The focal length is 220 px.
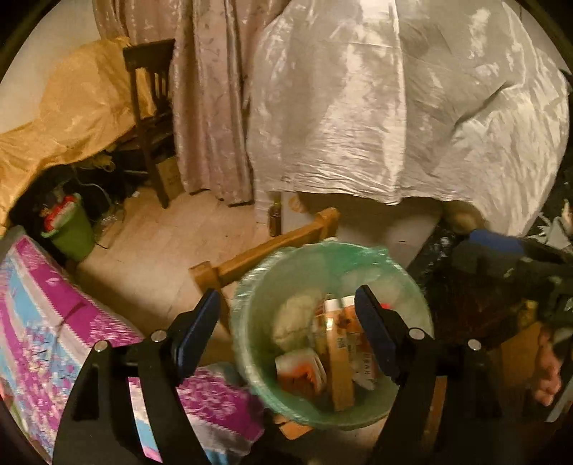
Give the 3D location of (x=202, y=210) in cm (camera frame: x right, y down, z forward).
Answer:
(-50.0, -15.4, 120.9)

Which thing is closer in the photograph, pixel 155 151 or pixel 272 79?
pixel 272 79

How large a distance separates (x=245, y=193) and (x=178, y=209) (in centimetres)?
43.2

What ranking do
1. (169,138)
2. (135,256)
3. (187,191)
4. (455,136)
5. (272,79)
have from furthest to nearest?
(187,191), (169,138), (135,256), (272,79), (455,136)

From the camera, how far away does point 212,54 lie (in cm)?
70.1

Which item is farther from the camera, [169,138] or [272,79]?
[169,138]

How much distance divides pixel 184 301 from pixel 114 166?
0.988 metres

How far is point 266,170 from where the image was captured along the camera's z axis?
33.52 inches

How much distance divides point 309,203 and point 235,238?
56.9 cm

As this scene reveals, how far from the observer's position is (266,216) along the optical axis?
1.089 metres

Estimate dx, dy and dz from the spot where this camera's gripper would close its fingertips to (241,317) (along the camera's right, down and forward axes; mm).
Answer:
(-57, 64, 122)

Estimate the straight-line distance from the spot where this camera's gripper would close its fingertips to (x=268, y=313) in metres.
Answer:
0.197

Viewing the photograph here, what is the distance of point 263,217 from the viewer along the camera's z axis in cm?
110.0

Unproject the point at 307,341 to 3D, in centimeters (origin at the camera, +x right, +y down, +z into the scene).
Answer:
(3.0, 16.5, 32.0)

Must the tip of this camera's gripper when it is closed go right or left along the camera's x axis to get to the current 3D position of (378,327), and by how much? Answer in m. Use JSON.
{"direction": "right", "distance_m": 0.040}

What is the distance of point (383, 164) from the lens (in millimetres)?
331

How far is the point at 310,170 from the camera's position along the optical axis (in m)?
0.423

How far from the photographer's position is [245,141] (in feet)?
3.327

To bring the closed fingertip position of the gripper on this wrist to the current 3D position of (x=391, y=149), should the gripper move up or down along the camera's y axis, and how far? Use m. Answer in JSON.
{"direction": "up", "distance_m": 0.177}

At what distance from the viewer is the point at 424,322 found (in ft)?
0.811

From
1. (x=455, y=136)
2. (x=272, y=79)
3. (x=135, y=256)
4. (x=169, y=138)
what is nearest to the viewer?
(x=455, y=136)

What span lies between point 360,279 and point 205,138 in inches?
41.87

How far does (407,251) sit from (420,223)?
13.9 centimetres

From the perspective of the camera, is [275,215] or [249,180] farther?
[249,180]

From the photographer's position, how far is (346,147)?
14.24 inches

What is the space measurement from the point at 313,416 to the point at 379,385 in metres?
0.140

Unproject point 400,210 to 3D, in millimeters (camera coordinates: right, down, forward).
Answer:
(336, -78, 596)
